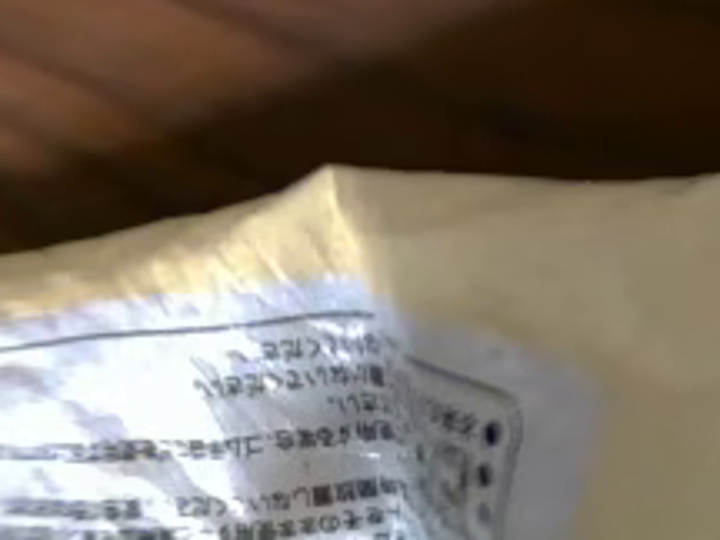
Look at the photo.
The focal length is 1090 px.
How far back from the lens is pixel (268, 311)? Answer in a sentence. Pixel (268, 311) appears at a camera distance of 12.7 centimeters.
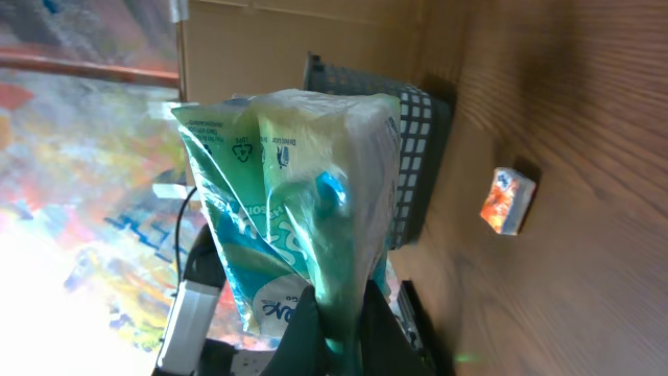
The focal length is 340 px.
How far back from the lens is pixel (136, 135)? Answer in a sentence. Pixel (136, 135) appears at a camera distance of 96.7 centimeters.
